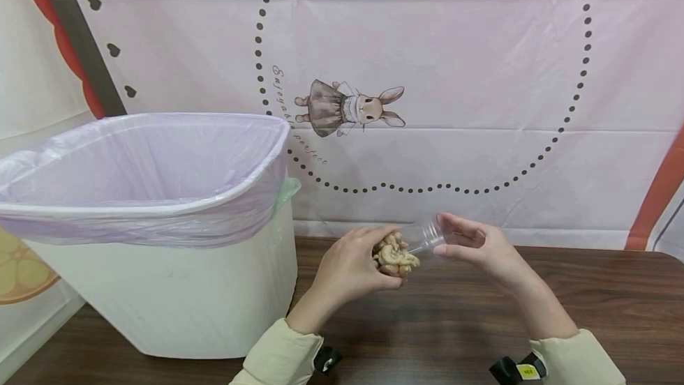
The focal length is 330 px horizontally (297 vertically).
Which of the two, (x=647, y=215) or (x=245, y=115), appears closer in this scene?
(x=245, y=115)

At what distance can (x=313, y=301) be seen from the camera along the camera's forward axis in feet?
1.14

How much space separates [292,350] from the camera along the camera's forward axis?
1.045 ft

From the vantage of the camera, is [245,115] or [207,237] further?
[245,115]

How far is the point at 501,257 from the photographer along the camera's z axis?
1.065 ft

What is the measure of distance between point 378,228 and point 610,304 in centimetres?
39.3

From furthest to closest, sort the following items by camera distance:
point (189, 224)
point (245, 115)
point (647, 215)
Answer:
point (647, 215), point (245, 115), point (189, 224)

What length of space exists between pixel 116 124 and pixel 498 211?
594 mm

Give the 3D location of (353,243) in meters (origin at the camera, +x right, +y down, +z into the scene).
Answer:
(0.014, 0.065, 0.375)

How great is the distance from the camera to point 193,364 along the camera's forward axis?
0.45 meters

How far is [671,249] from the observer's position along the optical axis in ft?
1.72

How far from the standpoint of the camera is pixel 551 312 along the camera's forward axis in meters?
0.30

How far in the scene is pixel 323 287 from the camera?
35.4 centimetres

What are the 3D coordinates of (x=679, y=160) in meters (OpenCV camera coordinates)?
(0.545, -0.059, 0.475)

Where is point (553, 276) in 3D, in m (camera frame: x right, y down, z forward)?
(0.358, 0.158, 0.521)

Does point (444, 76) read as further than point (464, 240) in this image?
Yes

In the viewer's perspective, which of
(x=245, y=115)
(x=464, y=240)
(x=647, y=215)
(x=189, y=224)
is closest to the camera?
(x=189, y=224)

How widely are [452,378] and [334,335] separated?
0.17 meters

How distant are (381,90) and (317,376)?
45.1 cm

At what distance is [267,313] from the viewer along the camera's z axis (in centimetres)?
41.5

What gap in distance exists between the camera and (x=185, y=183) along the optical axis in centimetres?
45.1

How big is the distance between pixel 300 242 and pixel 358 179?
176 millimetres

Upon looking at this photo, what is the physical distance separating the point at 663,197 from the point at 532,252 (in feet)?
0.78
